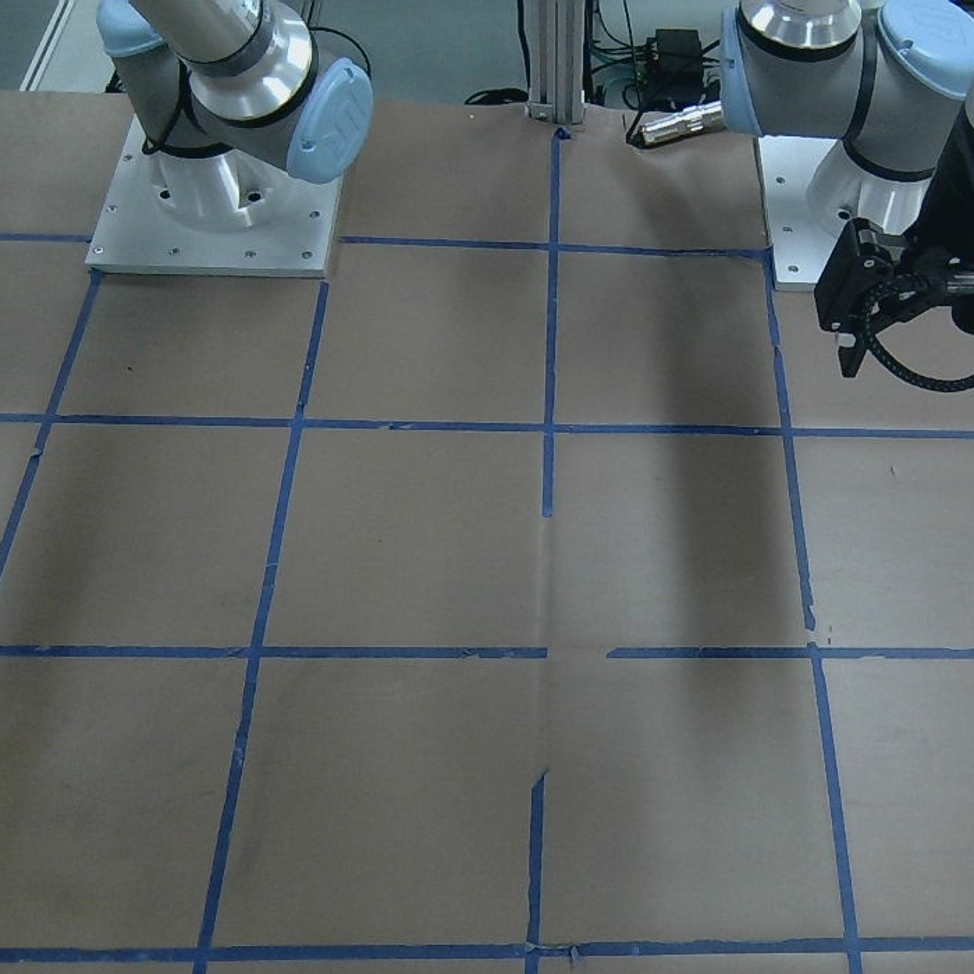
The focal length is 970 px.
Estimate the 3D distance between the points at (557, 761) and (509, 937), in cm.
13.7
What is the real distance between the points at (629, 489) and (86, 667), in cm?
50.2
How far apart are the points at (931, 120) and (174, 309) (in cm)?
80.4
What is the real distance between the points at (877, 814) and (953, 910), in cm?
8.9
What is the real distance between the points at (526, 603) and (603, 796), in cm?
18.4
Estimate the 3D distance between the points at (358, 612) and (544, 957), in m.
0.330
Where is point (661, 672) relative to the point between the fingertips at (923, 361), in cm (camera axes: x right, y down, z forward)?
-14.6, 23.2, 26.7
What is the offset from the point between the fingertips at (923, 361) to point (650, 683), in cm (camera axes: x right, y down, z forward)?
-15.6, 24.0, 26.1
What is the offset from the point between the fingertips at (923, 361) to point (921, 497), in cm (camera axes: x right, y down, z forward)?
11.4, 7.7, 37.2
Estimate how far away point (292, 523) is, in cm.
90.5
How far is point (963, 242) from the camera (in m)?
0.462
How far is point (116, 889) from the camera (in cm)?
74.1
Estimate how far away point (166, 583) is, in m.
0.869
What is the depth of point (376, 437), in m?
0.954
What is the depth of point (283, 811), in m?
0.774
